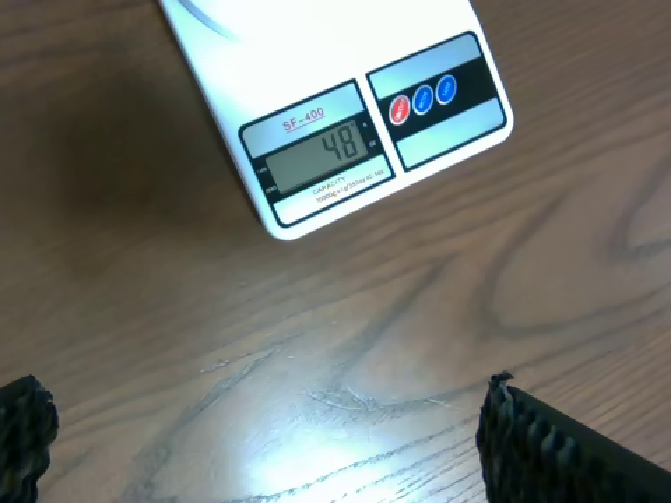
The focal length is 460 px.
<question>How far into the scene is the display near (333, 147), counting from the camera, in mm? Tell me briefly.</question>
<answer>Roughly 231 mm from the viewpoint.</answer>
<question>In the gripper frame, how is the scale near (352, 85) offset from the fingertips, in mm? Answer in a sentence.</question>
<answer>Shift 42 mm to the right, 46 mm up and 175 mm forward.</answer>
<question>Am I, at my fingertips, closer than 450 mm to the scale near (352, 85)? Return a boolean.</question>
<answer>True</answer>
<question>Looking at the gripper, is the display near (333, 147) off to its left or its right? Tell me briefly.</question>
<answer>That's right.</answer>
